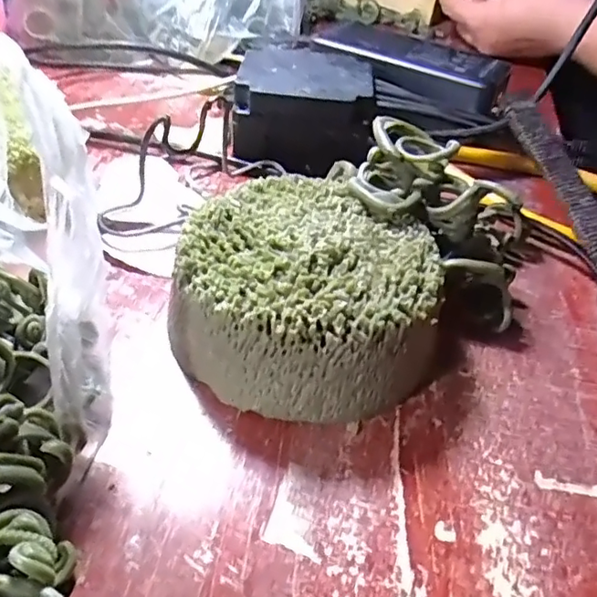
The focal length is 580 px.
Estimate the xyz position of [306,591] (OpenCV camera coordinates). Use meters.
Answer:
(0.002, 0.084, 0.165)

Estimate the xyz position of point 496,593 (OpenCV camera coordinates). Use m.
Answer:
(0.058, 0.087, 0.169)

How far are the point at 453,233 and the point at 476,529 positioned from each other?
12.2 centimetres

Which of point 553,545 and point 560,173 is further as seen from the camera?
point 560,173

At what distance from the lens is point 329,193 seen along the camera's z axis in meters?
0.247

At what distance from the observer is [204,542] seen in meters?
0.174

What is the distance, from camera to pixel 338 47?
38.6cm

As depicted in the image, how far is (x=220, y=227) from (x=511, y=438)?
0.135 metres

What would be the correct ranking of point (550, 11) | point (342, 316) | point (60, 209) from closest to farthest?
point (60, 209), point (342, 316), point (550, 11)

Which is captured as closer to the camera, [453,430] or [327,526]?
[327,526]

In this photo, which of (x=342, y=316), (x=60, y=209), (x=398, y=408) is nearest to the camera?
(x=60, y=209)

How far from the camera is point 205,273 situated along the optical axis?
0.670 ft

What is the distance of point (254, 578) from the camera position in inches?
6.58

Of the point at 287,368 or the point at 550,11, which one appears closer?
the point at 287,368

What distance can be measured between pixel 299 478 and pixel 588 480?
0.331 ft

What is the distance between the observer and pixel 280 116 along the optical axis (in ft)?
1.057

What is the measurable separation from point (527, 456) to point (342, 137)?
199 millimetres

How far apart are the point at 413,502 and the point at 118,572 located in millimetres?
93

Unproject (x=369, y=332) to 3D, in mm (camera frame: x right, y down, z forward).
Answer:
(24, 11, 194)

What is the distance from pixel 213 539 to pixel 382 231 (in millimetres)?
129

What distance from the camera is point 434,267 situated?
22.2cm

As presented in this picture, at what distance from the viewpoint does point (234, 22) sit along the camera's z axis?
44.3 centimetres

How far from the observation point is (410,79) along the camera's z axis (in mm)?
366
